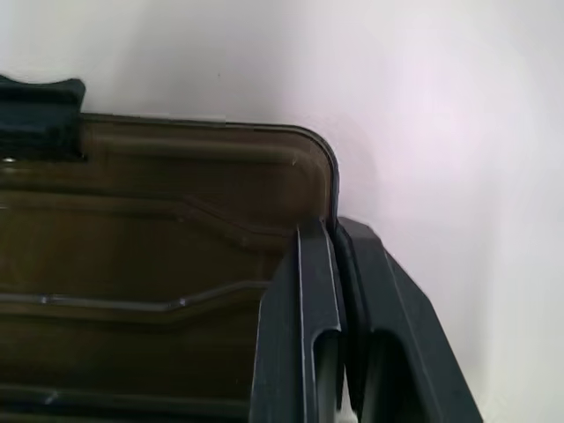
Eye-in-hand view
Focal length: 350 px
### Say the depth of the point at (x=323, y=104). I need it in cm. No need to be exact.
around 12 cm

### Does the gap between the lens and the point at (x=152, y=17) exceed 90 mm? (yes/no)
yes

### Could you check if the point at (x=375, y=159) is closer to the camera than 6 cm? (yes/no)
no

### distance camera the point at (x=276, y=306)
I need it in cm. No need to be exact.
around 6 cm

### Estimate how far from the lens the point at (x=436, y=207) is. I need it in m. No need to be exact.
around 0.11 m

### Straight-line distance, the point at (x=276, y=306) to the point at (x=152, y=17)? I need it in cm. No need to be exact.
around 12 cm

